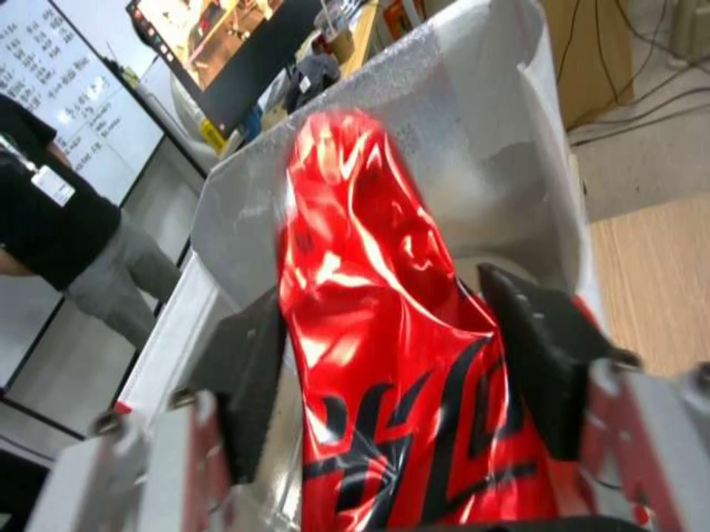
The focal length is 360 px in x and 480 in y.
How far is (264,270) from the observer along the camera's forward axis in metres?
0.367

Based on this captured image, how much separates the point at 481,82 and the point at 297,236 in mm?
163

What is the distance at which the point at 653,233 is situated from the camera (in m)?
0.356

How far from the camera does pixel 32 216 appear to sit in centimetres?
118.5

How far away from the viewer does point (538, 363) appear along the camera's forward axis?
9.8 centimetres

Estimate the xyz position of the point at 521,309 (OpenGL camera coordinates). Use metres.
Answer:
(0.050, -0.010, -0.107)

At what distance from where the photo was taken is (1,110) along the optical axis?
3.872 feet

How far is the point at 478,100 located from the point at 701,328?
0.256 m

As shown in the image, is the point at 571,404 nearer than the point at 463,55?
Yes

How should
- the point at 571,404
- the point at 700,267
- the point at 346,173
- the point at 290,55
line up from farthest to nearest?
1. the point at 290,55
2. the point at 700,267
3. the point at 346,173
4. the point at 571,404

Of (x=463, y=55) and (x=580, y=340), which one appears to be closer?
(x=580, y=340)

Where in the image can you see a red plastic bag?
(384, 324)

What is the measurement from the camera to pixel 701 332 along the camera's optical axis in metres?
0.300

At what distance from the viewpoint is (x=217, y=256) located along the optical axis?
34.6cm

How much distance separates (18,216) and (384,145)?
4.994 ft

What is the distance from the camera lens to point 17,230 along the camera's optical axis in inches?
46.10

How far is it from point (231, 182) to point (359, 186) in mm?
244

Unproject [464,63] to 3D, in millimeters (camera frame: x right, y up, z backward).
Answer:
(70, 97, -227)
